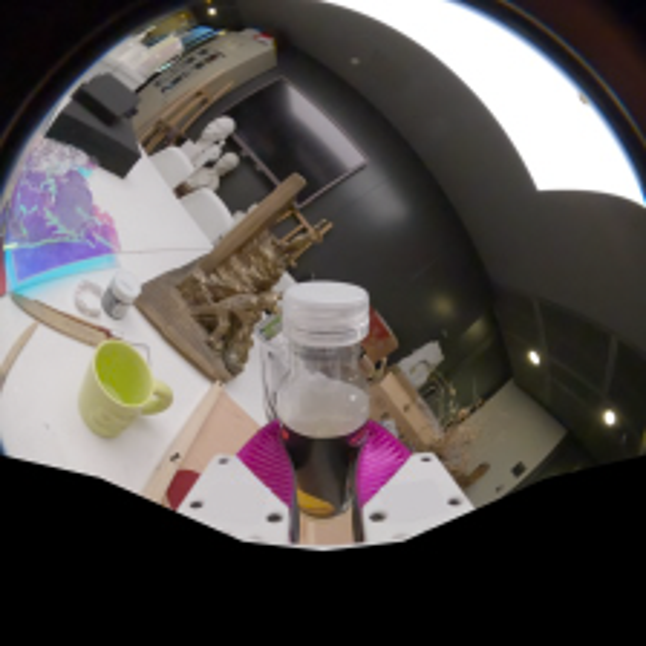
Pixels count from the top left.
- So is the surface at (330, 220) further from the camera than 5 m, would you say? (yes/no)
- No
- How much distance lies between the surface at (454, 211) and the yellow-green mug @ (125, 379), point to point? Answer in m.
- Roughly 3.08 m
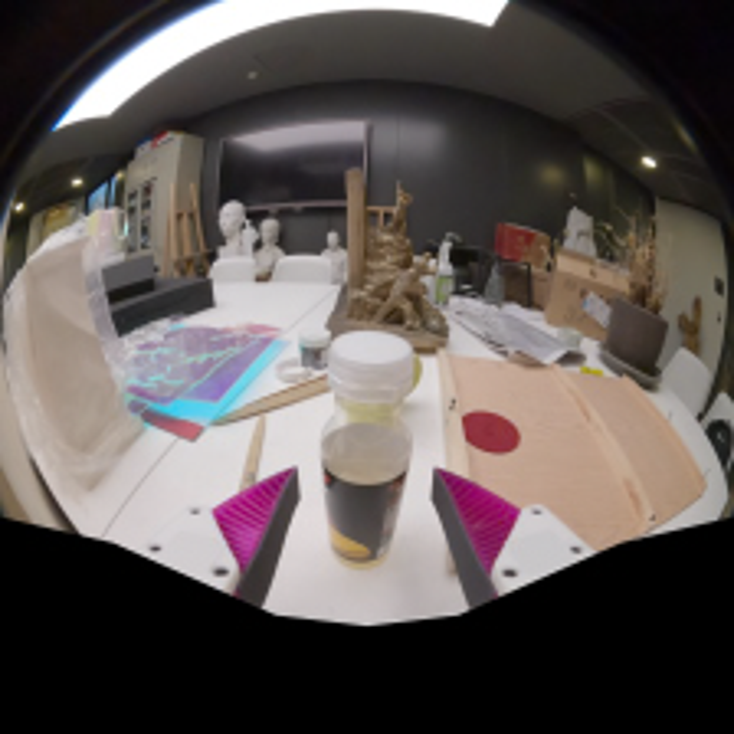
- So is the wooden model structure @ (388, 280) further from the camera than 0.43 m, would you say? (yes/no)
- Yes
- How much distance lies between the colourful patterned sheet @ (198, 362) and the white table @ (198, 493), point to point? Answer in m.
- Roughly 0.26 m
